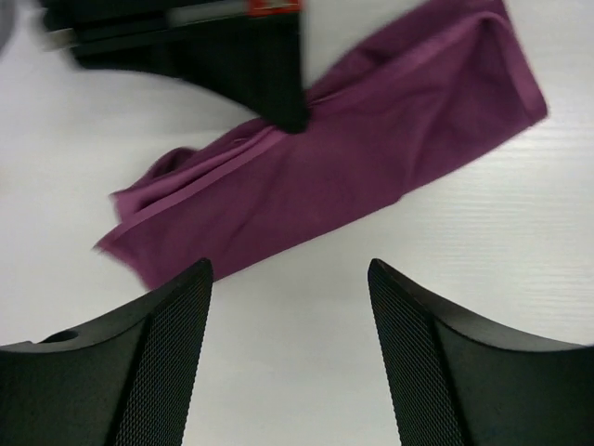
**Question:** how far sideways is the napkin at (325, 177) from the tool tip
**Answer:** right 0.8 inches

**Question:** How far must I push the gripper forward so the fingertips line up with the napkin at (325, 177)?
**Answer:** approximately 3.1 inches

